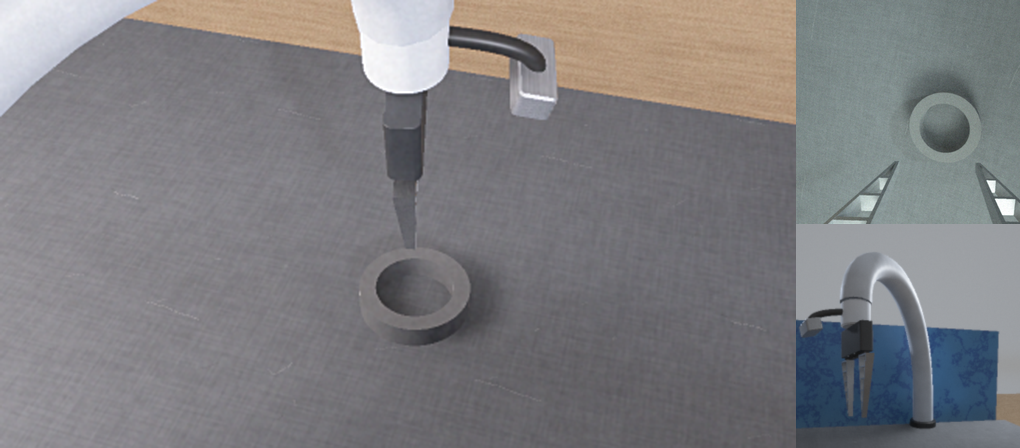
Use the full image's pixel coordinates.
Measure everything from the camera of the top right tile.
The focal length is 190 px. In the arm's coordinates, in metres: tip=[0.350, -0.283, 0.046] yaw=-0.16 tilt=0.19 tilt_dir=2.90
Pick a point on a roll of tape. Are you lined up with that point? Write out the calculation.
Roll of tape: pixel (936, 149)
Spot straight below the gripper: (954, 126)
Offset right in the picture: about -0.024 m
Offset up in the picture: about -0.034 m
Picture right, in the arm's axes = (cos(yaw), sin(yaw)) = (cos(-0.16), sin(-0.16)) = (0.987, -0.159)
Picture up, in the arm's axes = (-sin(yaw), cos(yaw)) = (0.159, 0.987)
Move = offset right * picture right + offset up * picture up = -0.024 * (0.987, -0.159) + (-0.034) * (0.159, 0.987) = (-0.029, -0.030) m
New position = tip + move = (0.350, -0.283) + (-0.029, -0.030) = (0.321, -0.313) m
Distance to move = sqrt((-0.029)^2 + (-0.030)^2) = 0.042 m
Lined up (within 0.02 m)? 0.042 >= 0.02, so no
